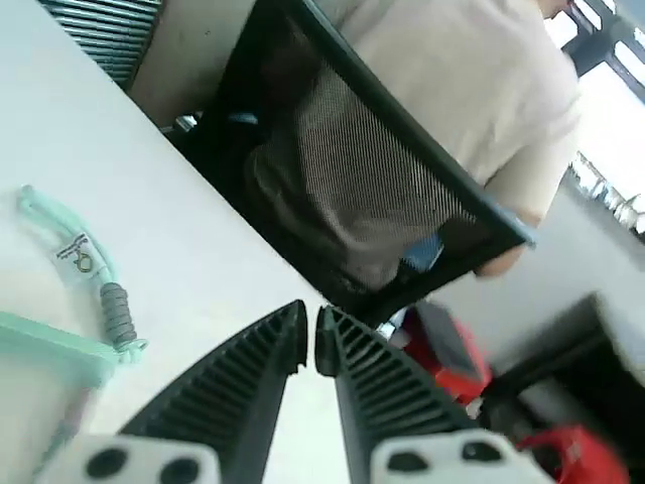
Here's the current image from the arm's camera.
[request] For my depth test, please say which of the spot at pixel (386,377) and the spot at pixel (542,71) is the farther object.
[reply] the spot at pixel (542,71)
[request] The spot at pixel (513,346) is how far from the camera?
[reply] approx. 217.2 cm
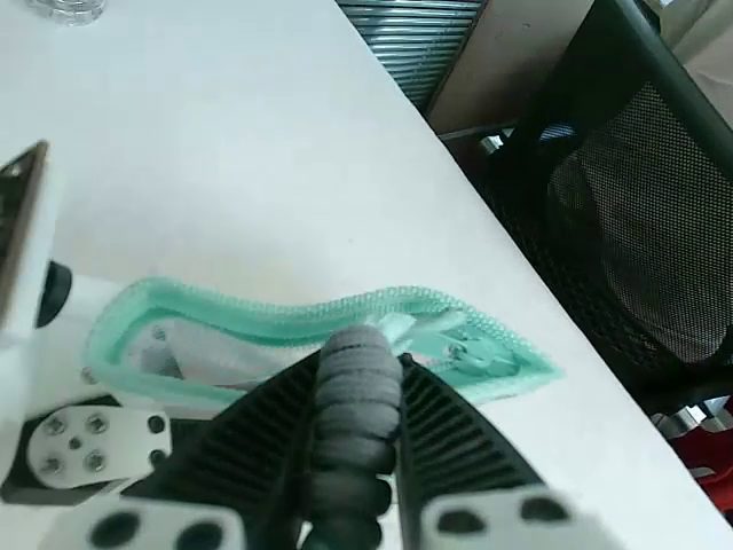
[request] For my depth test, please say which of the spot at pixel (272,482) and the spot at pixel (355,157) is the farther object.
[reply] the spot at pixel (355,157)
[request] The spot at pixel (151,55) is how far from the camera?
[reply] approx. 38.1 cm
